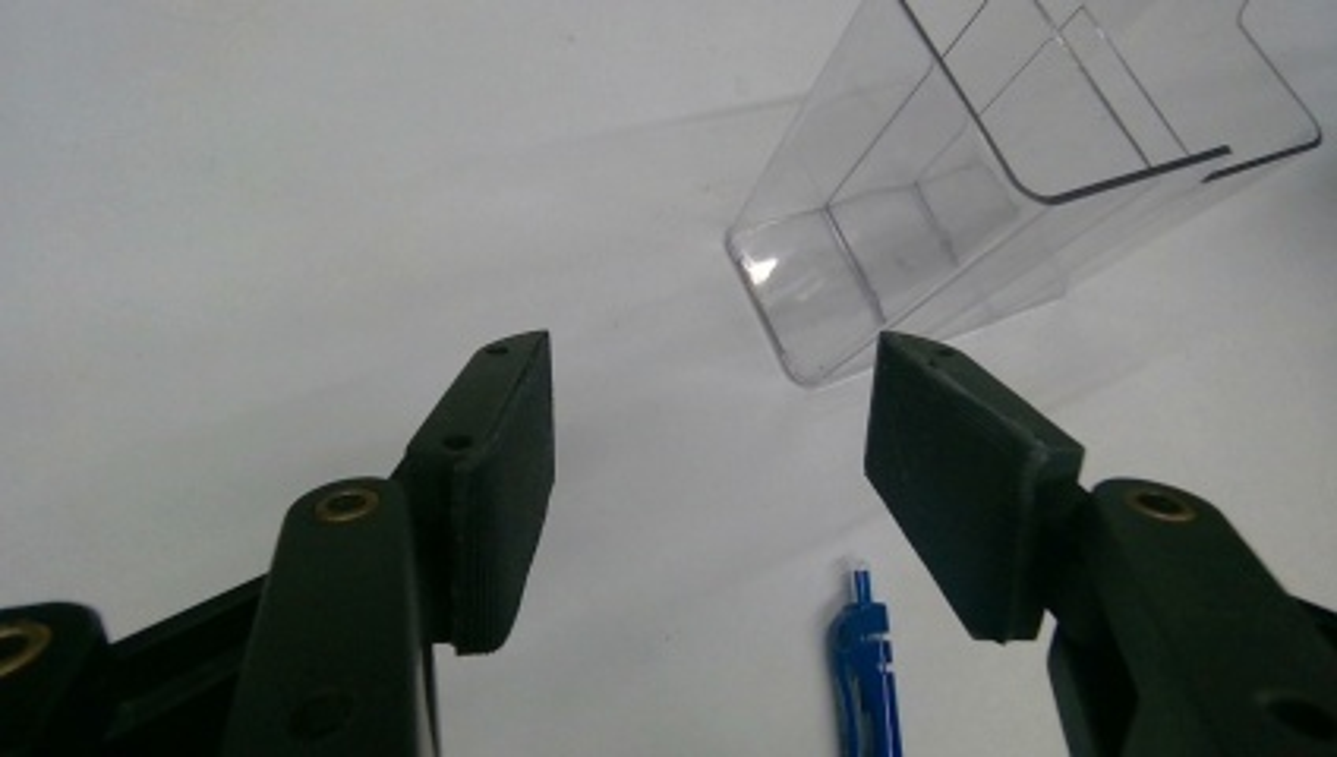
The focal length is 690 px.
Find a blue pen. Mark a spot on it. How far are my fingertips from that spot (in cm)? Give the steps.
Where the fingertips would meet: pixel (729, 391), depth ≈ 11.2 cm
Blue pen: pixel (862, 626), depth ≈ 18.6 cm
Forward = object depth - fingertip depth = 18.6 - 11.2 = 7.4 cm
Right of the fingertips ≈ 4.3 cm
Down from the fingertips ≈ 6.5 cm
Total distance = sqrt(forward^2 + right^2 + down^2) = sqrt(7.4^2 + 4.3^2 + 6.5^2) = 10.7 cm
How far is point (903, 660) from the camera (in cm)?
19.3
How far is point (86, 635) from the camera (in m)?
0.06
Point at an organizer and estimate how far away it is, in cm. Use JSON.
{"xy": [1013, 127], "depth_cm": 20.6}
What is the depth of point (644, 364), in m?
0.21
